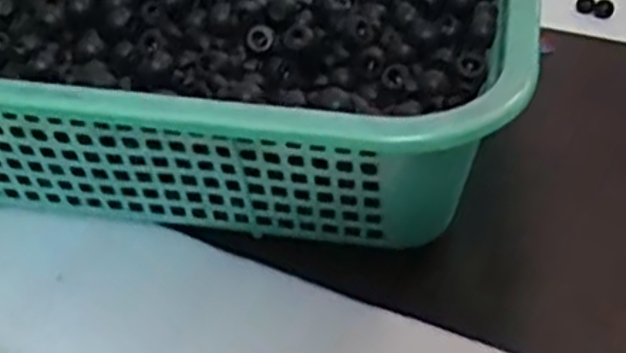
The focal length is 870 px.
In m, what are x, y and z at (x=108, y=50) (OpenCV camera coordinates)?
(-0.107, -0.067, 0.468)

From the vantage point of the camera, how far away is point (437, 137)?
33.5cm

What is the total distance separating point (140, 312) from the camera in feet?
1.32

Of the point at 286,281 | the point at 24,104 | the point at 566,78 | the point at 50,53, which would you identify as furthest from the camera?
the point at 566,78

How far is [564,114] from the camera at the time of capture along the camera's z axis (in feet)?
1.62

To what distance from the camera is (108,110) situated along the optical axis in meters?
0.37

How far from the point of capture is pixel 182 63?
1.489 ft

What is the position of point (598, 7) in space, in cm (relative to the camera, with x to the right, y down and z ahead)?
(27.1, -16.0, 80.2)

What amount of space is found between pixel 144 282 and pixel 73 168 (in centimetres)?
6.3

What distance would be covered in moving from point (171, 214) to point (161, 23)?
0.11 m

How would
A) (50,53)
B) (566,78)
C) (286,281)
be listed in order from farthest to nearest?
(566,78)
(50,53)
(286,281)

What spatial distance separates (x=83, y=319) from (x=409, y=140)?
17.4 centimetres

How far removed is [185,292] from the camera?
0.41 meters

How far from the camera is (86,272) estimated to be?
0.42m

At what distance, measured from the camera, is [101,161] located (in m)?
0.41

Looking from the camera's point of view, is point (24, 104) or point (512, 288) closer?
point (24, 104)

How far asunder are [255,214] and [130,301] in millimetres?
69

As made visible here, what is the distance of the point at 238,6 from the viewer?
1.583 ft

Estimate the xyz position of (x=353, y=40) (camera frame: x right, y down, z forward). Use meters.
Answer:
(0.022, -0.072, 0.457)

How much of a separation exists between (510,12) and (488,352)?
16.3 cm

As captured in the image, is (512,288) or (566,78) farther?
(566,78)

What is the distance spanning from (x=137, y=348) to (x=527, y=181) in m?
0.22

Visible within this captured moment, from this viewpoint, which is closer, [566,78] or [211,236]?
[211,236]
